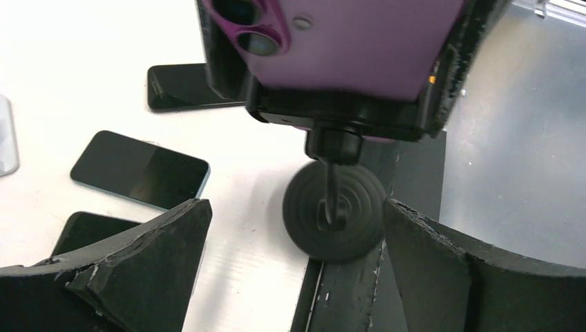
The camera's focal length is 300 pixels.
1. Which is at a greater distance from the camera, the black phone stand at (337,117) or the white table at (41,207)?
The white table
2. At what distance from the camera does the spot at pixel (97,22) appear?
430 mm
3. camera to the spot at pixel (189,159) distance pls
361 mm
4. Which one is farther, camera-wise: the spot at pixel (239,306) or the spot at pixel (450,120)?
The spot at pixel (450,120)
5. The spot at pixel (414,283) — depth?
108 mm
